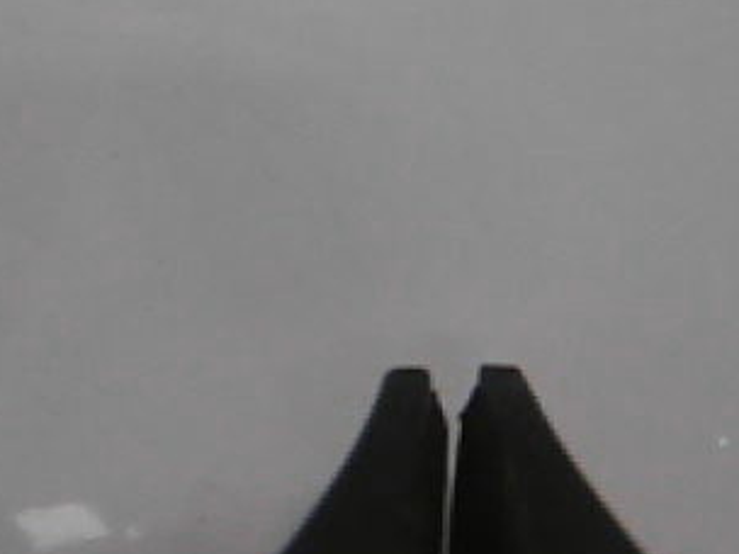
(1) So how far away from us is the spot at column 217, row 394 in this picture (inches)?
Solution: approx. 6.3in
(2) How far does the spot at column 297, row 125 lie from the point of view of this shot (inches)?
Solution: approx. 6.2in
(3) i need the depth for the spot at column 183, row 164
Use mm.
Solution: approx. 161mm
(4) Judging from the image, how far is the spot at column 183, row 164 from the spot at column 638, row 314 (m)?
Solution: approx. 0.062m
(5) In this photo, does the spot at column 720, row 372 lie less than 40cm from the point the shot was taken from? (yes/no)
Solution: yes
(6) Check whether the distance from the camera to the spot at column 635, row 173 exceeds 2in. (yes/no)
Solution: yes
